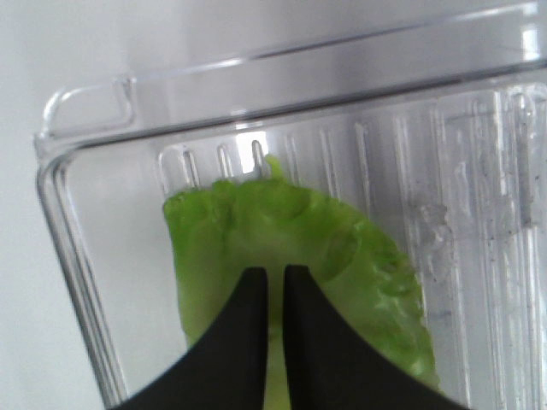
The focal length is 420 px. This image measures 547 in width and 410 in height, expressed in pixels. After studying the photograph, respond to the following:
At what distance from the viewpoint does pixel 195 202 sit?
12.5cm

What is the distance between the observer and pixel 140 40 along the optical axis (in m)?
0.127

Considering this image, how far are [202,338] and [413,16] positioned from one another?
0.337ft

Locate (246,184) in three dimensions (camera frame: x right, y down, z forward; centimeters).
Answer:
(-0.8, 0.0, 12.5)

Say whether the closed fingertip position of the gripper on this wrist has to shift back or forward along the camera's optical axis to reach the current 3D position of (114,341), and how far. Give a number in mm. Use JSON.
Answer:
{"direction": "forward", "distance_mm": 29}

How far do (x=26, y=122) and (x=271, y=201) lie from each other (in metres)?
0.082

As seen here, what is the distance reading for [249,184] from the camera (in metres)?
0.124

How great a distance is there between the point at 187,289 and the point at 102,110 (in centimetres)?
6.1

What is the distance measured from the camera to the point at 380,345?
11.6cm

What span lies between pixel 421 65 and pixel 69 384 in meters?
0.162

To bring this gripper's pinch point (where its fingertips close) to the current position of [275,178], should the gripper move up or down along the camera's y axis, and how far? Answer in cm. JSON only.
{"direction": "up", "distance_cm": 3.4}

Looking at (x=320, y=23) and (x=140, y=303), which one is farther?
(x=140, y=303)

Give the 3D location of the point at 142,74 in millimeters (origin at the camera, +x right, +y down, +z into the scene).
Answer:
(-39, -34, 129)

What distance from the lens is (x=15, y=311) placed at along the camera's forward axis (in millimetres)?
149

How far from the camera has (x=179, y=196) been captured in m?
0.132

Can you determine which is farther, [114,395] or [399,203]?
[114,395]

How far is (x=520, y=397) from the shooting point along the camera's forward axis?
14.4 cm

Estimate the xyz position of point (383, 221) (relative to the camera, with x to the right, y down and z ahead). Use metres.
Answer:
(0.035, 0.011, 0.134)

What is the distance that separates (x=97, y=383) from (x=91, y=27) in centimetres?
12.2

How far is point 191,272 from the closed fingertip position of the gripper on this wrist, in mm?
24

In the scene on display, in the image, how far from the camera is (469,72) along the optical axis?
0.123 m

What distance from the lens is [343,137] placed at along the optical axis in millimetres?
129

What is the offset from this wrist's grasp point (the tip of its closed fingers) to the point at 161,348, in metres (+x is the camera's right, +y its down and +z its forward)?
(-0.039, 0.025, 0.028)

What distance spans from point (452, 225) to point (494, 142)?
2.8 centimetres

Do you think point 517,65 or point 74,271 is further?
point 74,271
